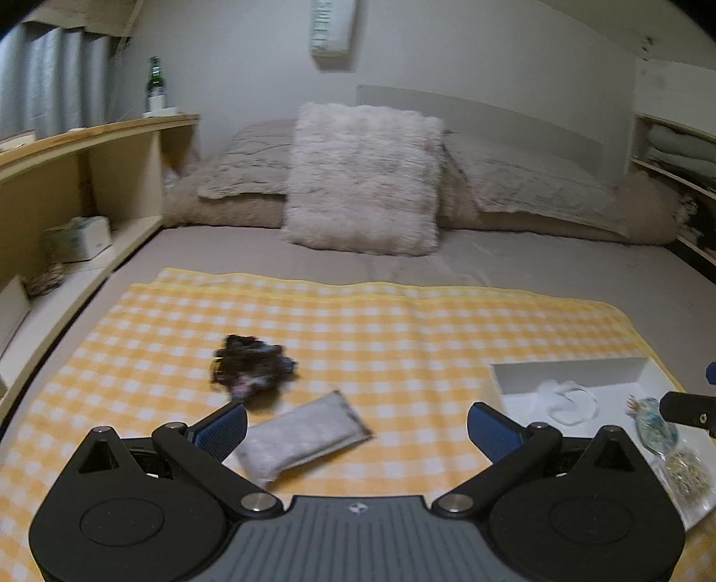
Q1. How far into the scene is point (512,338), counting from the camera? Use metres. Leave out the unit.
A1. 0.488

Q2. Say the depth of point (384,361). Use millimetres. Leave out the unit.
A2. 441

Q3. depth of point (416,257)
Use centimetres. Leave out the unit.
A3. 71.4

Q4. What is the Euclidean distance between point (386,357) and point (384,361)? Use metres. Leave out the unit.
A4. 0.007

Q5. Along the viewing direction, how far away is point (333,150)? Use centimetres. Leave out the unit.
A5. 66.4

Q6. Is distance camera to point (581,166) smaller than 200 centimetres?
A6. Yes.

